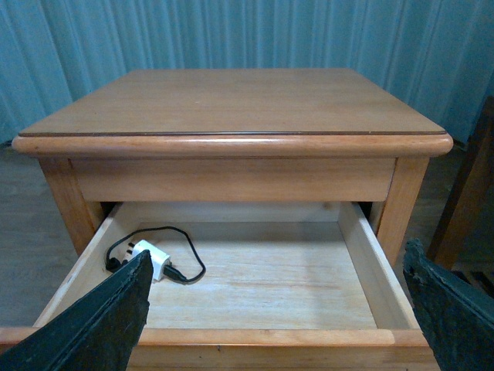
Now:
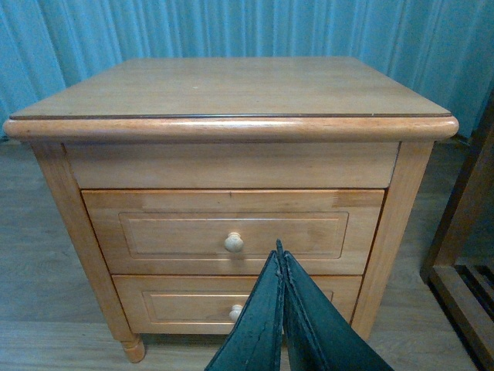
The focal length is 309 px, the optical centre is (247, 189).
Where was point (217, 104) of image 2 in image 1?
[219, 121]
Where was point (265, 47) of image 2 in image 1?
[265, 52]
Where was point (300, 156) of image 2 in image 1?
[300, 171]
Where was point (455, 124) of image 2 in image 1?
[449, 141]
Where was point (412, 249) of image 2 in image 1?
hidden
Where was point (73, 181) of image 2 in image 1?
[79, 194]
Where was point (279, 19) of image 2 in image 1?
[280, 25]
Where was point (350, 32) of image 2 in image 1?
[350, 38]
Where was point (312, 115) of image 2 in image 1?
[311, 133]
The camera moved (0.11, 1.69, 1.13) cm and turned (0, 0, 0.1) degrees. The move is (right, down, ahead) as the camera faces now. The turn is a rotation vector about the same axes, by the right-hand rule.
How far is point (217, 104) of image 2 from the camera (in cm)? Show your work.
In image 1: (219, 121)
Lens distortion: small
Corrected for the turn = (219, 121) rotated by (0, 0, -0.1) degrees = (219, 121)
Parallax in y = 121 - 104 = 17 px
Pixels from centre = 121 - 189 = -68 px
Depth = (focal length · move down - pixels from centre · move ahead) / parallax = (309 · 1.69 - (-68) · 1.13) / 17 = (522.21 - (-76.84)) / 17 = 599.05 / 17 = 35.2 cm
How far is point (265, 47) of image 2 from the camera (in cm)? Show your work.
In image 1: (265, 52)
Lens distortion: small
Corrected for the turn = (265, 52) rotated by (0, 0, -0.1) degrees = (265, 52)
Parallax in y = 52 - 47 = 5 px, too small to triangulate
Estimated depth ≈ 111.8 cm
